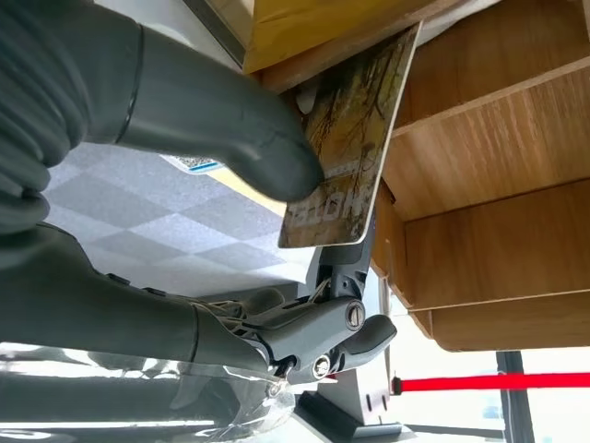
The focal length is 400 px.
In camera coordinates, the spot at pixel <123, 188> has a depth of 2.107 meters.
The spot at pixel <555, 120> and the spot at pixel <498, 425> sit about 3.823 meters from each other.
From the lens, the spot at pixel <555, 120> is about 0.154 meters away.
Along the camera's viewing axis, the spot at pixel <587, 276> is 0.152 meters out.
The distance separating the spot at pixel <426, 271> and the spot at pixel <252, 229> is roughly 2.325 meters.
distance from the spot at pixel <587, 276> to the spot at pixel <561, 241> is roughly 0.018 meters
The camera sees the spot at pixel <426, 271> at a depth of 0.200 meters.
